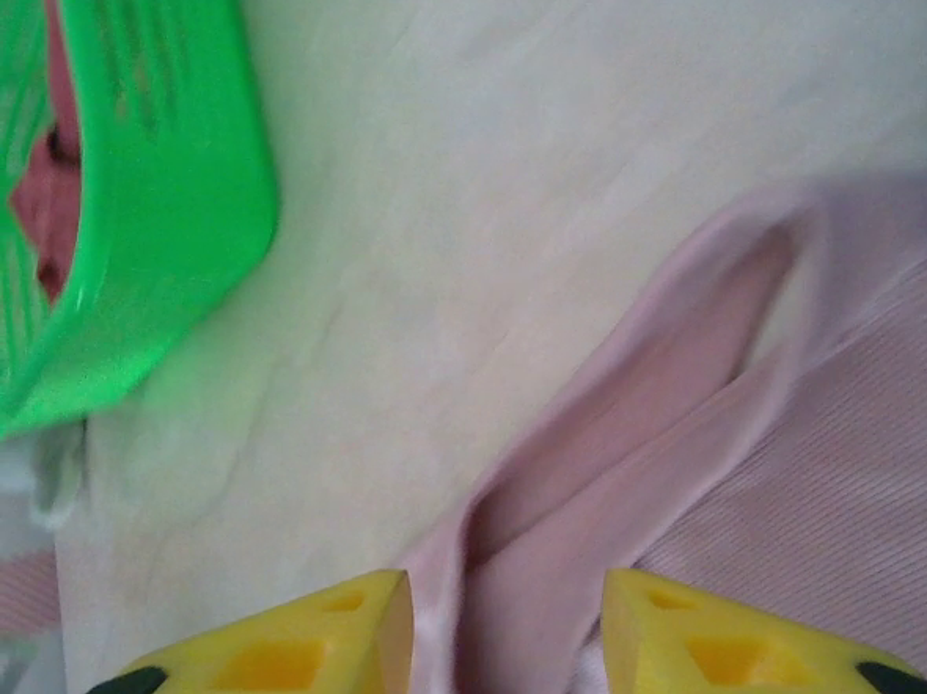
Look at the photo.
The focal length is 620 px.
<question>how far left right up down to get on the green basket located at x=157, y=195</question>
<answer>Left by 15.0 cm and up by 2.3 cm</answer>
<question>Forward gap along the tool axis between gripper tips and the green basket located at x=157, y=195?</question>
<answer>20.4 cm</answer>
